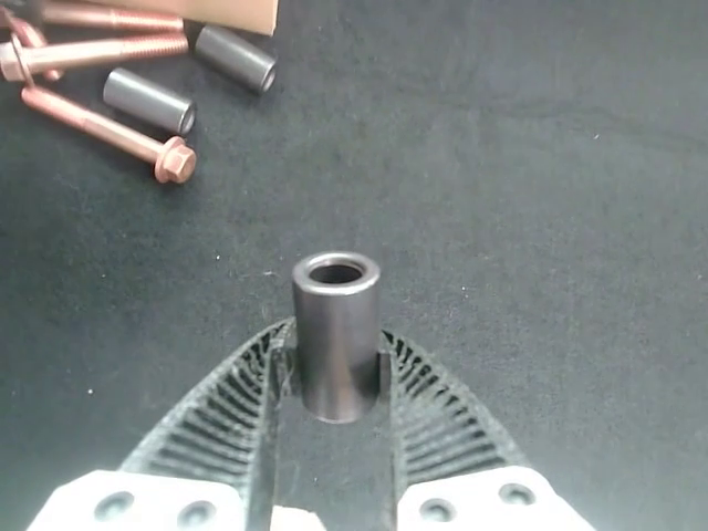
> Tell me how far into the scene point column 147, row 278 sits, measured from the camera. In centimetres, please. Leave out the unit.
21.4
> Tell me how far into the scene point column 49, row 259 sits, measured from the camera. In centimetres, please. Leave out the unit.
20.7
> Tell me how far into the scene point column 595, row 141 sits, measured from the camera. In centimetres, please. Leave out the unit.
28.4
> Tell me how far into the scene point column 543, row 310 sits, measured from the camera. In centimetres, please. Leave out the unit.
25.4
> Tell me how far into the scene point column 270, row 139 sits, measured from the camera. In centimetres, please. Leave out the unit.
23.9
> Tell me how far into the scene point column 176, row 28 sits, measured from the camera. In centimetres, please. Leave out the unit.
23.5
